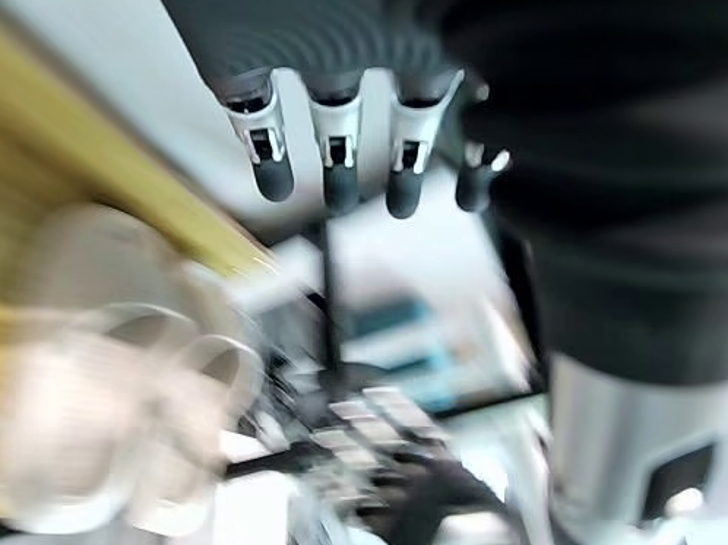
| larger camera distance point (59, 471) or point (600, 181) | Point (59, 471) |
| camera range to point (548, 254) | 7.0 cm |
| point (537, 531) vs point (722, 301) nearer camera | Point (722, 301) |
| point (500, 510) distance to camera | 24.0 cm |
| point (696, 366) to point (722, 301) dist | 1.6 cm |
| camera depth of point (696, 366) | 7.0 cm |
